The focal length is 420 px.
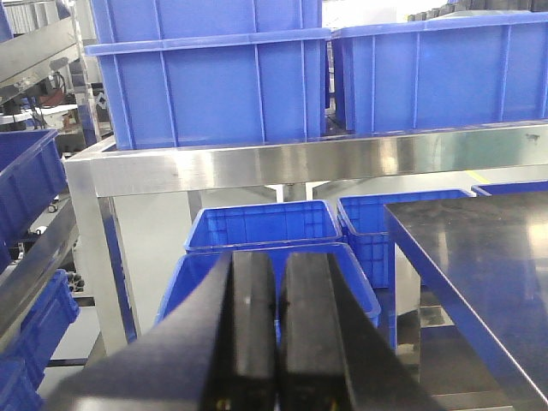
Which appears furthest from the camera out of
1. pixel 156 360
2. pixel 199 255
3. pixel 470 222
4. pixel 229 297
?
pixel 199 255

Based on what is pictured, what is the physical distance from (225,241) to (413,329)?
84.4cm

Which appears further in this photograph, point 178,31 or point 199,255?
point 199,255

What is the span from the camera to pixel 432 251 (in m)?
0.48

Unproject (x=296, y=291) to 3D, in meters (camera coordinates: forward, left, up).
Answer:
(0.096, -0.007, -0.024)

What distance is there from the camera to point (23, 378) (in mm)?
969

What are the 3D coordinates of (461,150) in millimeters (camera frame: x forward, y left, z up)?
(606, -281, 51)

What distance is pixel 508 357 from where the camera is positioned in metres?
0.31

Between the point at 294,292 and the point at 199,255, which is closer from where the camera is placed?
the point at 294,292

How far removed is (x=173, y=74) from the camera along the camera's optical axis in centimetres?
61.4

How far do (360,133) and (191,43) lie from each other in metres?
0.28

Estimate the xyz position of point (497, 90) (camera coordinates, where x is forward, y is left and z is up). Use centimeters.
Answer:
(65.4, -35.7, 14.7)

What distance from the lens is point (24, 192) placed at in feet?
3.29

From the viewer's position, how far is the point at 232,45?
592 mm

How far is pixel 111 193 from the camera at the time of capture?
597 mm

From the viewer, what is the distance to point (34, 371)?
1.05 metres

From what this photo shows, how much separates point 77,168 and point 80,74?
2.191 ft

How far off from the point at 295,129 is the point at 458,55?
26.6 cm

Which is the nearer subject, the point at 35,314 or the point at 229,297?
the point at 229,297

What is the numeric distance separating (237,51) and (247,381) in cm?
57.2

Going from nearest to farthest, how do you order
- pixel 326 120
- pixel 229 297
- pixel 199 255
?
1. pixel 229 297
2. pixel 326 120
3. pixel 199 255

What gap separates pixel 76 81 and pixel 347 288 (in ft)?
3.94

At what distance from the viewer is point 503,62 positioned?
64.1 centimetres
